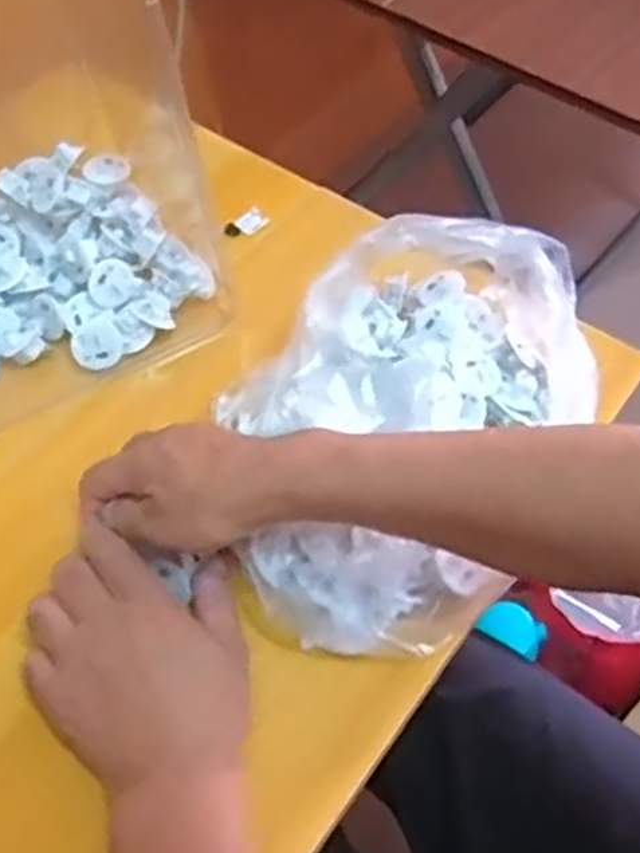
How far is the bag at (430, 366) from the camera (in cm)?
54.2
